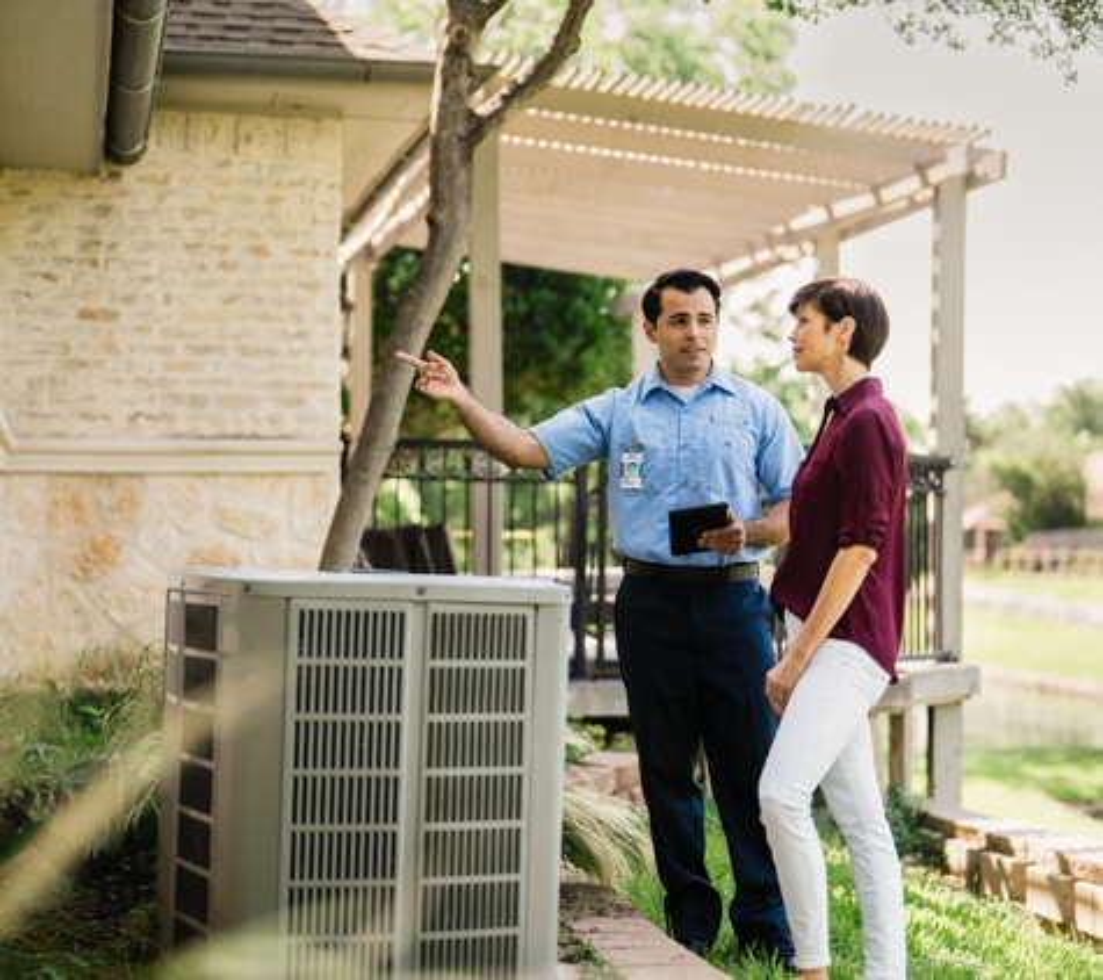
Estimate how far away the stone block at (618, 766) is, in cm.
633.0
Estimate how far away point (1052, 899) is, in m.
7.051
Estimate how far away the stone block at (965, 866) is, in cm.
785.9
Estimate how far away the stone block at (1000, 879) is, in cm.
745.3
